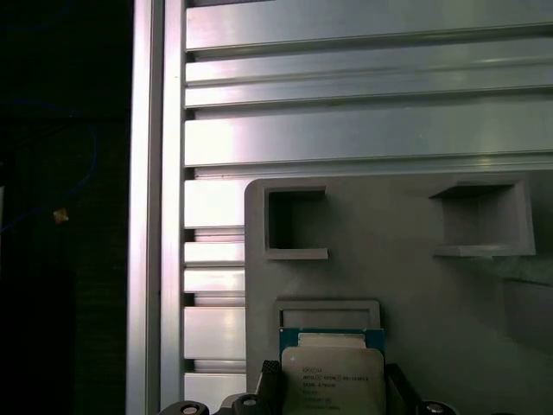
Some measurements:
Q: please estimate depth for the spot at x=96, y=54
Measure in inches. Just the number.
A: 47.3
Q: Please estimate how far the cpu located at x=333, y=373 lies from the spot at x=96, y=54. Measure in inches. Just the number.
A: 55.1
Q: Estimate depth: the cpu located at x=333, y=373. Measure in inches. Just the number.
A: 5.5
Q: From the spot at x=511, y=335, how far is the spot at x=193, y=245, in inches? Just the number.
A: 7.7
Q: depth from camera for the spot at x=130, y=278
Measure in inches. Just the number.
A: 8.3
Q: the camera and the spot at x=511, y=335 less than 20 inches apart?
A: yes
